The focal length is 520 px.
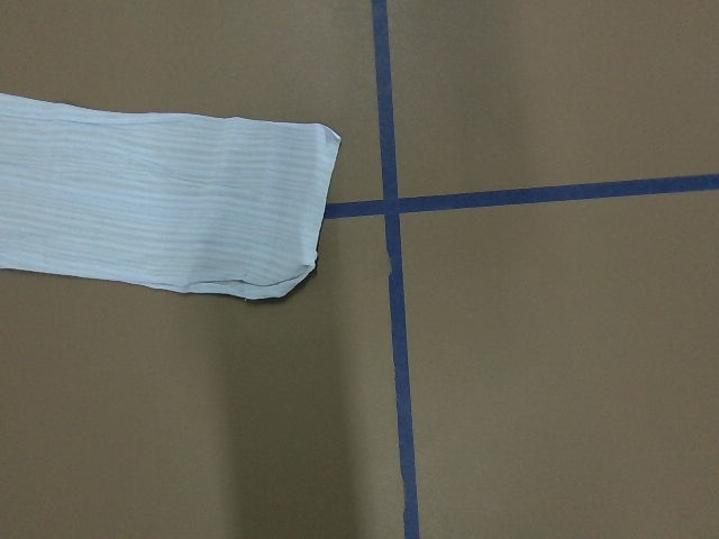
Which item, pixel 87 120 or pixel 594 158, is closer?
pixel 594 158

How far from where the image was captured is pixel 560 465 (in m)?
0.34

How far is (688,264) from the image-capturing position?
1.090 feet

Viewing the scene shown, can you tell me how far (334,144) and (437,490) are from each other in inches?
9.47

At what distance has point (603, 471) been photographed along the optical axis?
33.6cm

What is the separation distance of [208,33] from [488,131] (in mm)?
203

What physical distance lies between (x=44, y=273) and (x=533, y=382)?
1.133 ft

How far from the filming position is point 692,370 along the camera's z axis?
33.2 cm

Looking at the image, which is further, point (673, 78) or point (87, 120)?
point (87, 120)

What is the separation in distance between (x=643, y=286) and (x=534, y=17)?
189 mm

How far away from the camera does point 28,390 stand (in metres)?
0.37

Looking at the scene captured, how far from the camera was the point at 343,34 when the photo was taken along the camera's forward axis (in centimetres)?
35.0

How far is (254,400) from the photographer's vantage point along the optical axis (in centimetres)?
35.4

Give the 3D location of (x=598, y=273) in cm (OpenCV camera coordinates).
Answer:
(15.4, 0.4, 33.7)

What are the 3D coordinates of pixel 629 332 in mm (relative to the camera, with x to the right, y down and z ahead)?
(173, 42, 335)

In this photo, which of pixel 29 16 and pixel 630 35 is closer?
pixel 630 35

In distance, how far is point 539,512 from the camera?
339mm

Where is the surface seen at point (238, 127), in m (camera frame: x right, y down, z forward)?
(-0.083, -0.096, 0.354)

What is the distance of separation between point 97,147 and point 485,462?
34.1 centimetres

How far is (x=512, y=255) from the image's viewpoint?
340 mm

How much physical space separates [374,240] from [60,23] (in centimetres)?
27.2
